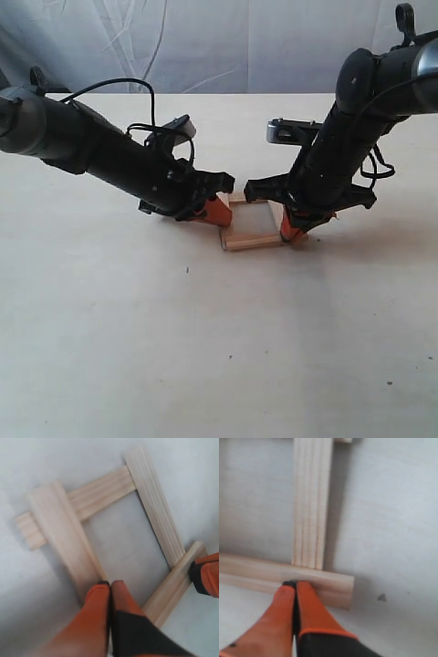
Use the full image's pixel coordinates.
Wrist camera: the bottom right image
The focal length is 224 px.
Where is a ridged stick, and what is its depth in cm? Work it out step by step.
Position in the image: (311, 502)
Edges: (294, 503), (327, 503)
Span in the image = 327 - 294 = 33 px
Physical span: about 1.6 cm
Depth = focal length * physical span / span in the image = 224 * 1.6 / 33 = 10.9 cm
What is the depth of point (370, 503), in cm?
11.2
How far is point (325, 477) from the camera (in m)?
0.104
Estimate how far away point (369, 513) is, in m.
0.114
